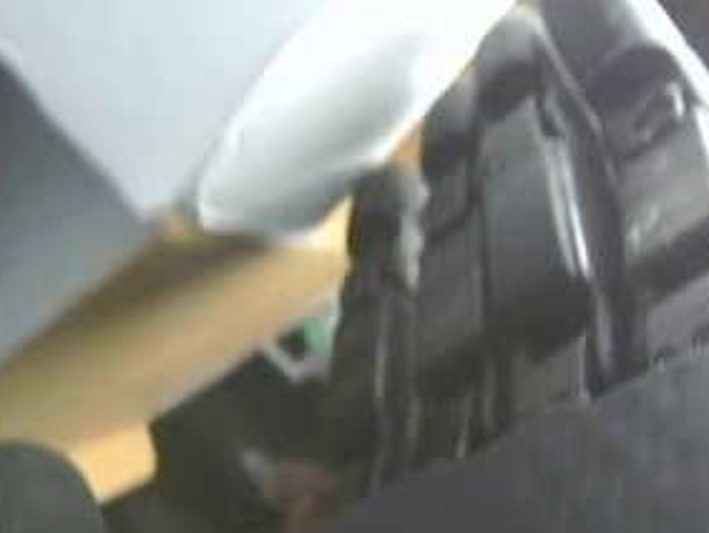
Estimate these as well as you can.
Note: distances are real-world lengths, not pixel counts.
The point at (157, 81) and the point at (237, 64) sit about 0.016 metres from each other.
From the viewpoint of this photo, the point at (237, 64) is 0.146 metres away.
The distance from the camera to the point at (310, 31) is 0.143 metres.
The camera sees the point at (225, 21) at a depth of 0.147 metres.
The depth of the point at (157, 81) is 0.151 metres.
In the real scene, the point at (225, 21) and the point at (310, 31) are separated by 0.016 metres, point to point.
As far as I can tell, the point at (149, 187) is 0.151 metres from the camera.
